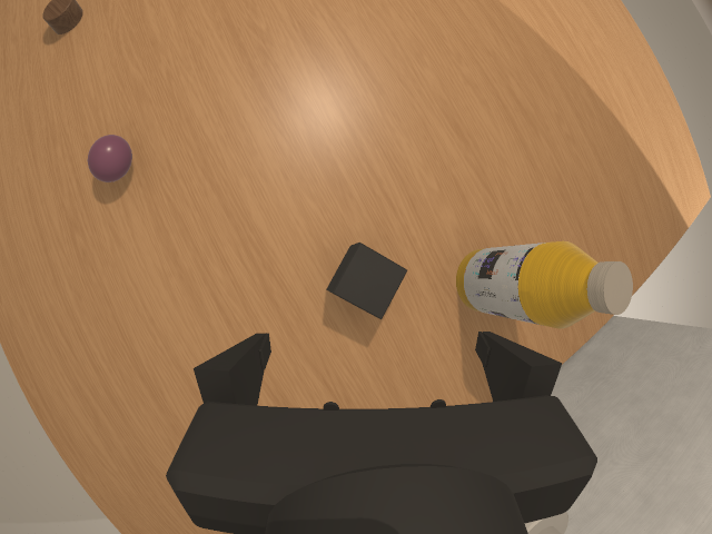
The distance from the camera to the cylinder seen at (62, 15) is 20.5 cm.
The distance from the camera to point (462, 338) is 30.9 cm.
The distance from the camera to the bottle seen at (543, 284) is 19.5 cm.
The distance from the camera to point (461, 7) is 31.4 cm.
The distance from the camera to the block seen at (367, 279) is 25.0 cm.
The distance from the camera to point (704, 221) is 138.4 cm.
